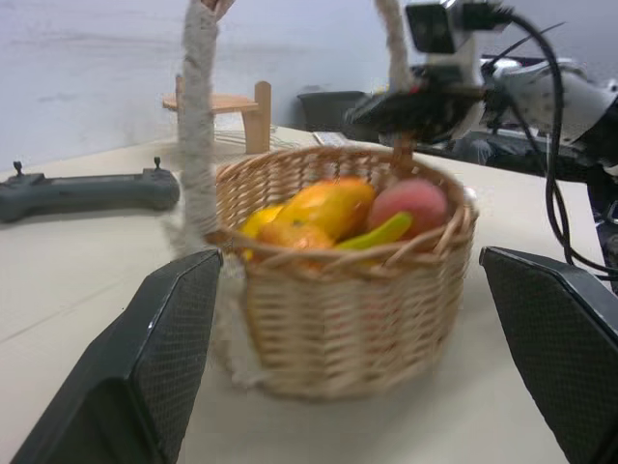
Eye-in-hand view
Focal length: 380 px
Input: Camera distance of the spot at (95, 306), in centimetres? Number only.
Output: 31.3
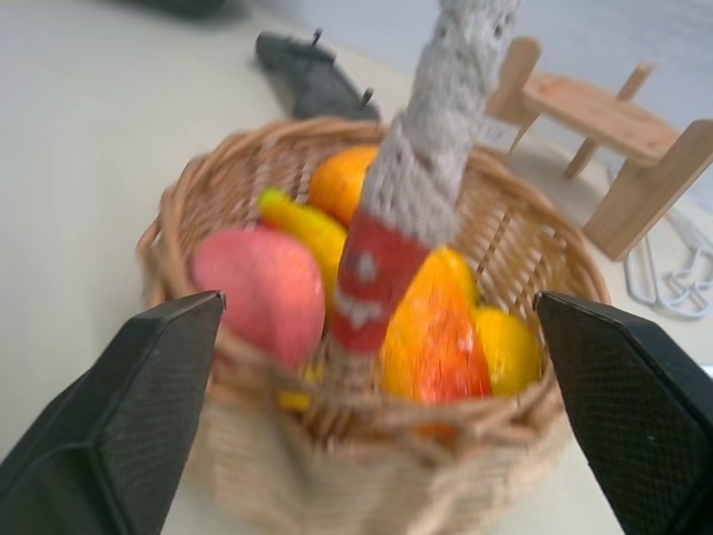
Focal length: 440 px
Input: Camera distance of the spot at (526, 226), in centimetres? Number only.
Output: 24.2
